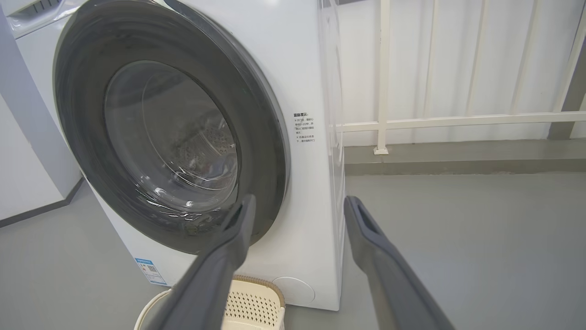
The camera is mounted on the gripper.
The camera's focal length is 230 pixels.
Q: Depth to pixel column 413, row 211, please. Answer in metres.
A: 0.842
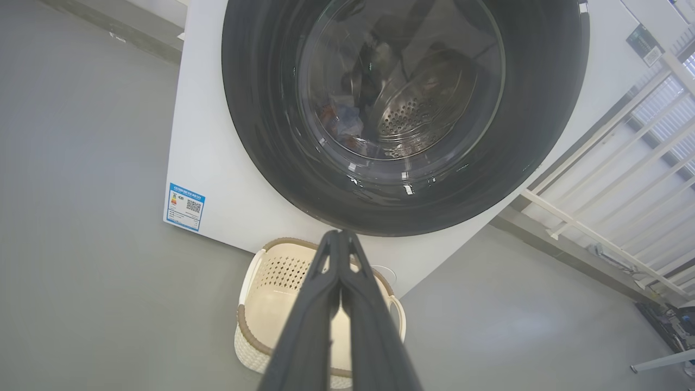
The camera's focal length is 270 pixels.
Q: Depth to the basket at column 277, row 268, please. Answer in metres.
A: 0.543
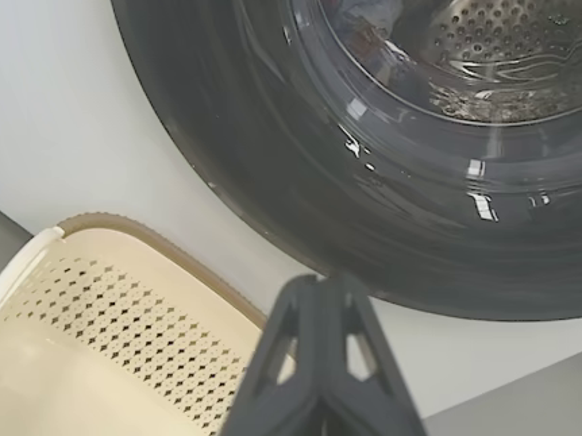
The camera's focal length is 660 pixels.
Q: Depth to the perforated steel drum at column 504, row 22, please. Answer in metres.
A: 0.414
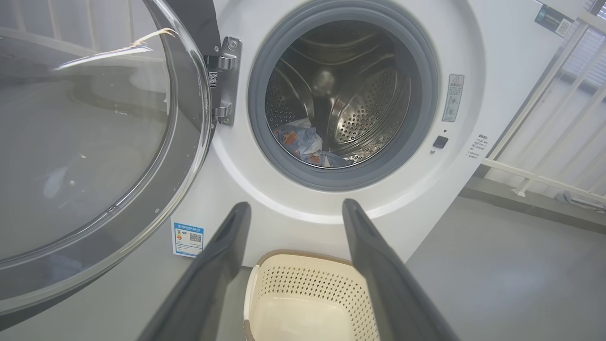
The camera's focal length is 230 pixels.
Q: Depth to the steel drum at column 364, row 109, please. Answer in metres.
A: 0.709
